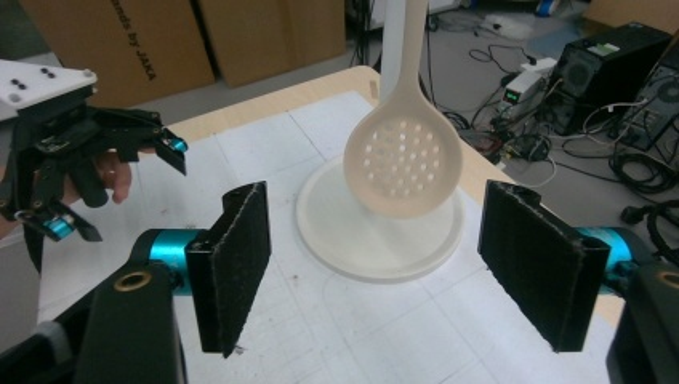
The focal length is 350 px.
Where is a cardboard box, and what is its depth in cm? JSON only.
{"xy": [273, 36], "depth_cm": 181.0}
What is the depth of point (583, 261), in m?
0.069
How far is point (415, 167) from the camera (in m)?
0.317
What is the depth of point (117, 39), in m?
1.565
